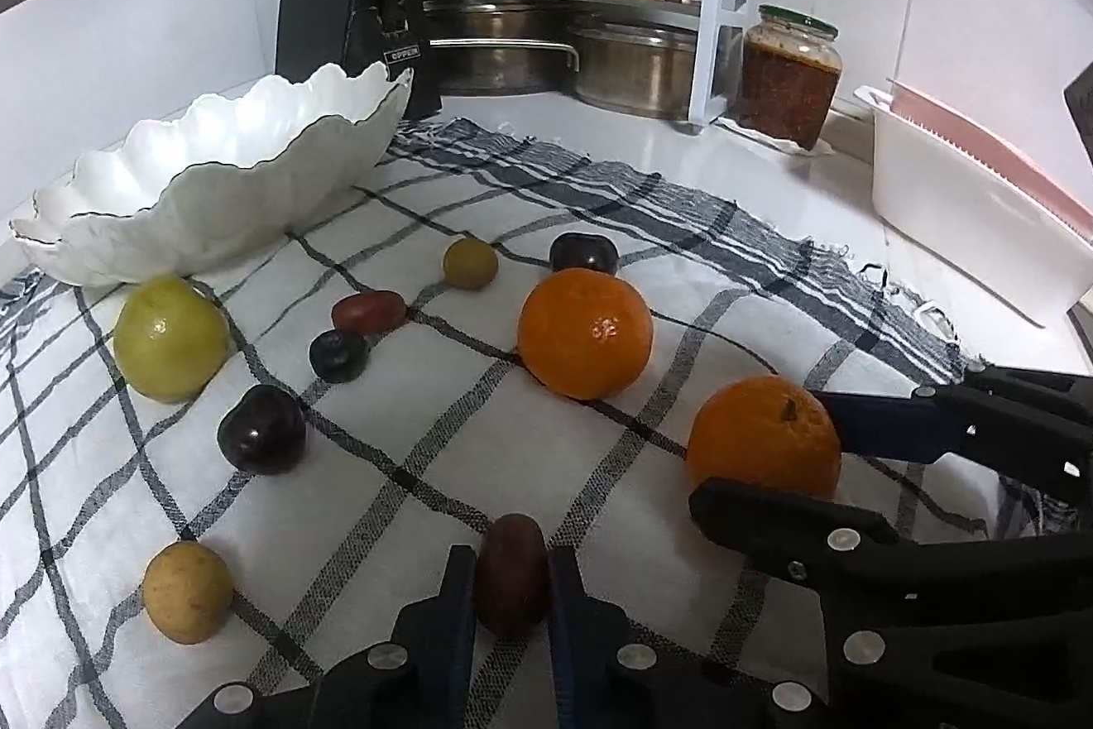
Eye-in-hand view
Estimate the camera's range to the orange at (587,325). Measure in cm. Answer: 15.2 centimetres
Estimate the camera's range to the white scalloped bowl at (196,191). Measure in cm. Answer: 17.1 centimetres
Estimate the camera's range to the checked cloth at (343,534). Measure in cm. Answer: 13.8 centimetres
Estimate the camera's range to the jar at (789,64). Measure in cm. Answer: 32.7 centimetres
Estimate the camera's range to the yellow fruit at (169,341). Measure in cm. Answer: 14.9 centimetres
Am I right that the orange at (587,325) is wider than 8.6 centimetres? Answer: No
